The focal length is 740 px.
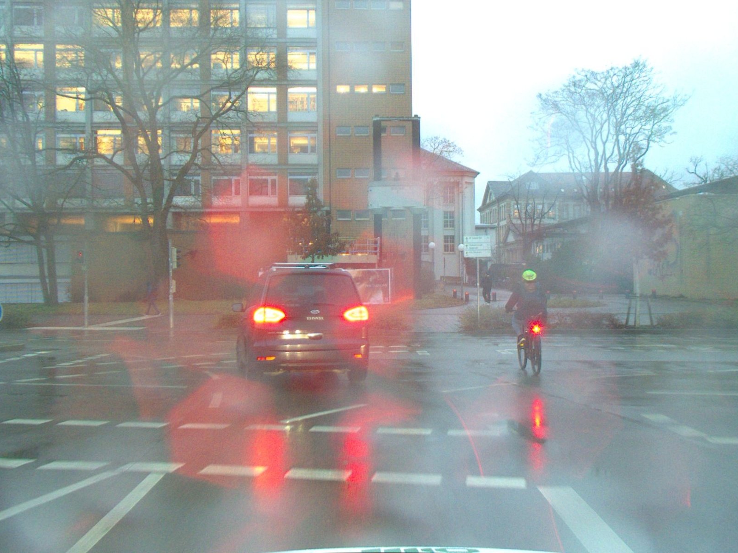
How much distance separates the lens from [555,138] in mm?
58967

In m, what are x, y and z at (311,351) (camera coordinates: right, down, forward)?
(-0.80, 0.99, 10.33)

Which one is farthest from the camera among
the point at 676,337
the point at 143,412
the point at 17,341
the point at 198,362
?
the point at 676,337

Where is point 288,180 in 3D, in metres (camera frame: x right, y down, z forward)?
(-7.19, -8.23, 66.93)

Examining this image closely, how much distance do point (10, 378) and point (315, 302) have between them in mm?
11033

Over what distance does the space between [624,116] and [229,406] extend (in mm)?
53677

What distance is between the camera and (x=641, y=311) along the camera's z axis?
26.4 m

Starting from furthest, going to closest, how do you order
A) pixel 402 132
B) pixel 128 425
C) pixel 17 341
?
1. pixel 402 132
2. pixel 17 341
3. pixel 128 425

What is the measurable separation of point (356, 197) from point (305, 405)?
2255 inches

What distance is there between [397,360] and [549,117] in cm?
4963

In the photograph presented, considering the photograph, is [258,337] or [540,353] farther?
[540,353]

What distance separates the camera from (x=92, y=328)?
31920mm

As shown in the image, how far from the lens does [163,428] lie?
783cm

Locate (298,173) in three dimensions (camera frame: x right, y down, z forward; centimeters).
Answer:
(-632, -883, 6695)

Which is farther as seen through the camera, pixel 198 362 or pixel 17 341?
pixel 17 341

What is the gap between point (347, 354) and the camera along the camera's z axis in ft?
34.4

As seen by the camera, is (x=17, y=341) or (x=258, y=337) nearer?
(x=258, y=337)

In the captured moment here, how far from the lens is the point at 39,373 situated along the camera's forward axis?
18513 mm

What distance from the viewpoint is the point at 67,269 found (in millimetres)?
54098

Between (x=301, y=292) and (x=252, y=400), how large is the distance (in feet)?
5.08

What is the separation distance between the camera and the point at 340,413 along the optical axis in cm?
1028

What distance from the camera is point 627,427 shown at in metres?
7.37

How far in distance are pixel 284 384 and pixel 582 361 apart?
4912 millimetres
